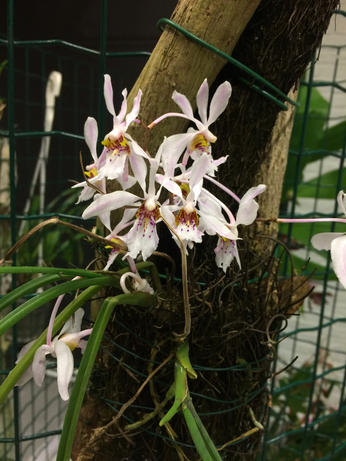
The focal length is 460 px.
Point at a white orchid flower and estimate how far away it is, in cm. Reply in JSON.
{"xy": [144, 212], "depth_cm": 16.8}
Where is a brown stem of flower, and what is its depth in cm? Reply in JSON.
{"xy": [184, 284], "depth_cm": 16.1}
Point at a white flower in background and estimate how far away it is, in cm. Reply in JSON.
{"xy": [118, 134], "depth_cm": 16.7}
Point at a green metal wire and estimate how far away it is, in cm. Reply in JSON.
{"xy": [232, 62], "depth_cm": 19.6}
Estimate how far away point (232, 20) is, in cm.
19.8
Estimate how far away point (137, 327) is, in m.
0.21
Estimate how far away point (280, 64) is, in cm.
21.2
